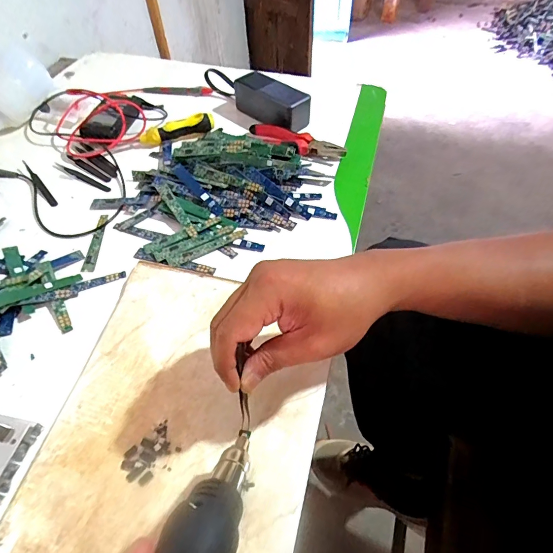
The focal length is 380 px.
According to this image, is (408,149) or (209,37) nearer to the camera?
(209,37)

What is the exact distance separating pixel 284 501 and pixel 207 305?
192 millimetres

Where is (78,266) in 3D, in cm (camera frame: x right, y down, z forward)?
(-22.9, -1.1, 43.5)

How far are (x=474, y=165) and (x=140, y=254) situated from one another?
5.278 feet

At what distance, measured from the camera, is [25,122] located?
592 mm

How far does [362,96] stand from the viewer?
0.717 meters

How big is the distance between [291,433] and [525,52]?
2.603 meters

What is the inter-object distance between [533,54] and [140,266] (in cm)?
257.4

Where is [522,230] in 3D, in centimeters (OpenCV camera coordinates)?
(99.6, -18.5, 152.6)

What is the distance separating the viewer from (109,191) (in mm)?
515

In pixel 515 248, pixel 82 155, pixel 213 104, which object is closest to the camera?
pixel 515 248

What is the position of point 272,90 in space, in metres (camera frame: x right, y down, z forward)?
(-0.007, -0.296, 0.600)

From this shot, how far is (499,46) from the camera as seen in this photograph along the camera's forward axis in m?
2.171

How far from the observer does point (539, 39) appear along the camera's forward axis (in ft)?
6.907

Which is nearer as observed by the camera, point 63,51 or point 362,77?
point 63,51

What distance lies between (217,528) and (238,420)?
12.7 centimetres

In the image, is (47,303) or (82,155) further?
(82,155)

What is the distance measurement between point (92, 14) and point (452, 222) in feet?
4.542

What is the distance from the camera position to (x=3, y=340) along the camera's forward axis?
376mm

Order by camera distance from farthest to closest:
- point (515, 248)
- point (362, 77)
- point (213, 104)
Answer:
point (362, 77)
point (213, 104)
point (515, 248)

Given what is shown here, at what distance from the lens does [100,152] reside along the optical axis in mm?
562

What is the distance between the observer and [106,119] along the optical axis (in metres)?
0.585

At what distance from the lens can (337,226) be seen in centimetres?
47.8
